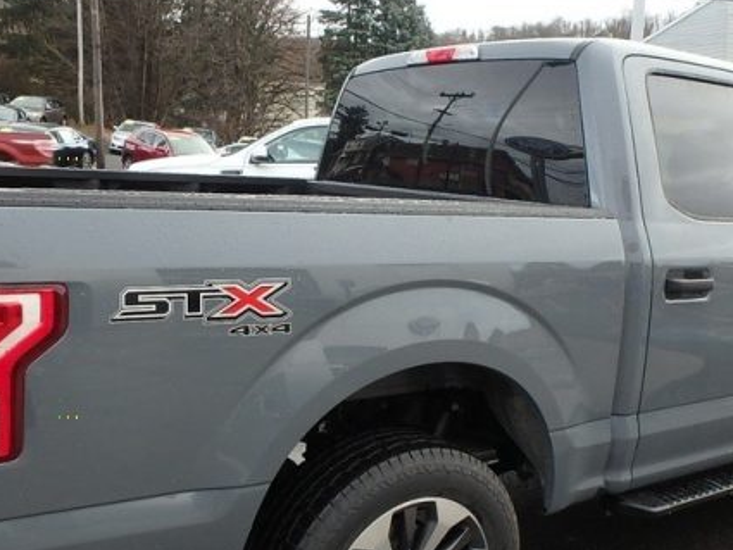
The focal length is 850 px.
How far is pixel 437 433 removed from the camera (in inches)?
110

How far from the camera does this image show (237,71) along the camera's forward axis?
4378 cm

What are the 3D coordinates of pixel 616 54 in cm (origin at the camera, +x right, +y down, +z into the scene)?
(84, -73, 287)

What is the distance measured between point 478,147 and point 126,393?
1777 millimetres

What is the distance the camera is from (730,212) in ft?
10.1

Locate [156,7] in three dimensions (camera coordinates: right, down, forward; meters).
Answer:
(-10.60, -13.47, 44.78)

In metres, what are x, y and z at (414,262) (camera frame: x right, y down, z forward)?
(0.13, -0.03, 2.25)

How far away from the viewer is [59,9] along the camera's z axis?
4905cm

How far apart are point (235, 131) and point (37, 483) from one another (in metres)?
44.4

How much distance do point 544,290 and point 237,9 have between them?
140 ft

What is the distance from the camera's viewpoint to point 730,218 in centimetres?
307

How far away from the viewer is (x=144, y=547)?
6.36 feet

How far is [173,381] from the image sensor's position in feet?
6.24

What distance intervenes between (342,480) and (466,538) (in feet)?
1.55

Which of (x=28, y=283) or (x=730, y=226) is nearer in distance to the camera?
(x=28, y=283)

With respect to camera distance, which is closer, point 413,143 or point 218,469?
point 218,469

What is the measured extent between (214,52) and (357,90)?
137 feet

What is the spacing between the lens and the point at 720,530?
380cm

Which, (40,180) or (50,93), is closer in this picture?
(40,180)

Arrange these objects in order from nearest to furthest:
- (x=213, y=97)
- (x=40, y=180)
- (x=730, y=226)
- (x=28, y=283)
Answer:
(x=28, y=283) → (x=730, y=226) → (x=40, y=180) → (x=213, y=97)

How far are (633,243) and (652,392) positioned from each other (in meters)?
0.52

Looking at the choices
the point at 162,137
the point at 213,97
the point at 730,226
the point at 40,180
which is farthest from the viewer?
the point at 213,97

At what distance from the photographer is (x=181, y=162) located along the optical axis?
13726 mm
